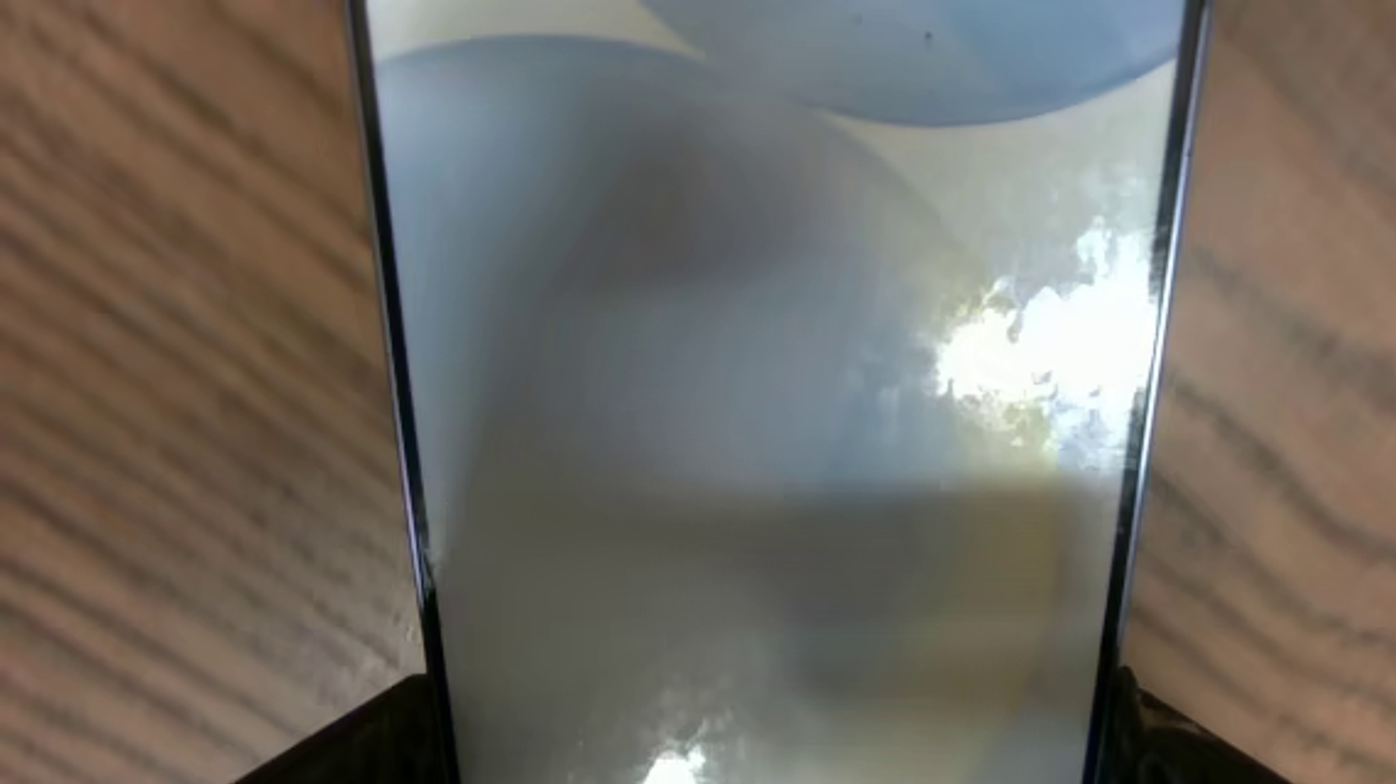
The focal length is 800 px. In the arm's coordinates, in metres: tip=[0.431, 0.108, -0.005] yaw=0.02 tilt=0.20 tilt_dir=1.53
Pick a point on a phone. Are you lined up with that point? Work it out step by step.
Phone: at (775, 224)
Going straight down, the gripper lands at: (777, 723)
Offset right in the picture ≈ -0.001 m
Offset up in the picture ≈ 0.058 m
Picture right, in the arm's axes = (cos(yaw), sin(yaw)) = (cos(0.02), sin(0.02)) = (1.000, 0.020)
Picture up, in the arm's axes = (-sin(yaw), cos(yaw)) = (-0.020, 1.000)
Move = offset right × picture right + offset up × picture up = -0.001 × (1.000, 0.020) + 0.058 × (-0.020, 1.000) = (-0.002, 0.058) m
Goal = tip + move = (0.431, 0.108) + (-0.002, 0.058) = (0.429, 0.166) m
Length of the move = √((-0.002)² + 0.058²) = 0.058 m
Lined up (within 0.02 m)? 0.058 ≥ 0.02, so no
